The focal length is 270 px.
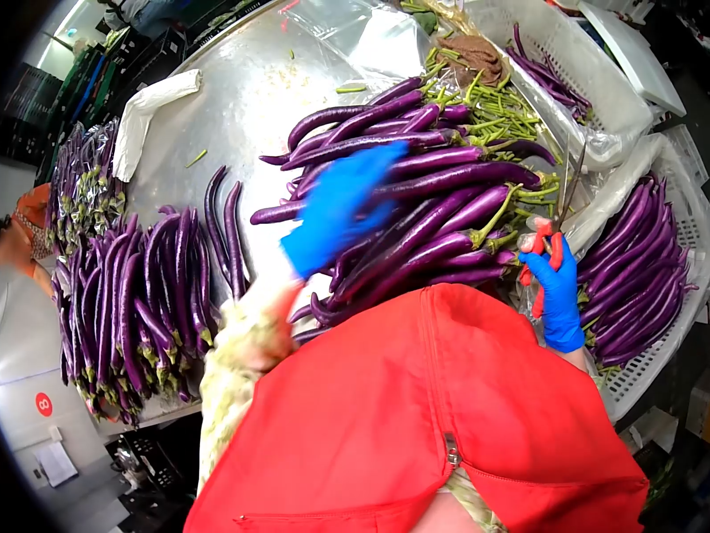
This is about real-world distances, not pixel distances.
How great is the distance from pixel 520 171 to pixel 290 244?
0.321 m

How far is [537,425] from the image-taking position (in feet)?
0.456

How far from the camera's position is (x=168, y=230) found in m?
0.515

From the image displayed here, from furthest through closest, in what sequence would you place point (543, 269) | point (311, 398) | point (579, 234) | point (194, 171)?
point (194, 171), point (579, 234), point (543, 269), point (311, 398)

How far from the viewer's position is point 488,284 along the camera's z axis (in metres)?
0.660

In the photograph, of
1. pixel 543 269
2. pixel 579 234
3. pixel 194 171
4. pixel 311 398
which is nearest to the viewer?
pixel 311 398

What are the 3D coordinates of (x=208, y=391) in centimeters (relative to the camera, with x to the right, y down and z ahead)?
(-17.9, 14.7, 26.6)

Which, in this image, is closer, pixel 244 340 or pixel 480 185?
pixel 244 340

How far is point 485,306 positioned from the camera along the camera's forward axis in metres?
0.311

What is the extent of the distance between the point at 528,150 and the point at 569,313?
350 mm

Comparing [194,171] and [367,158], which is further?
[194,171]

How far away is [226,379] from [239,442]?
9.1 centimetres

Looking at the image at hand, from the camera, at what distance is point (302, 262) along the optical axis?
286mm

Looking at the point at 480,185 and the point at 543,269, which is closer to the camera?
the point at 543,269

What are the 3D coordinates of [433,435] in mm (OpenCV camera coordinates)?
(47, 109, 146)

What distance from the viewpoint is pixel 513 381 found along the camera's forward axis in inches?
7.06

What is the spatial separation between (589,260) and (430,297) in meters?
0.411

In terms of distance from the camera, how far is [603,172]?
1.332 ft

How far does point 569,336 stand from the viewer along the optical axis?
0.806ft

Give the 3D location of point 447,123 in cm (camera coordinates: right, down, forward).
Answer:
(15.4, -24.8, 40.5)

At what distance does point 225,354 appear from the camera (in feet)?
0.940

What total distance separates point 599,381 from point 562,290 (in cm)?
16.9

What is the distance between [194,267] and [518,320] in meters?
0.635
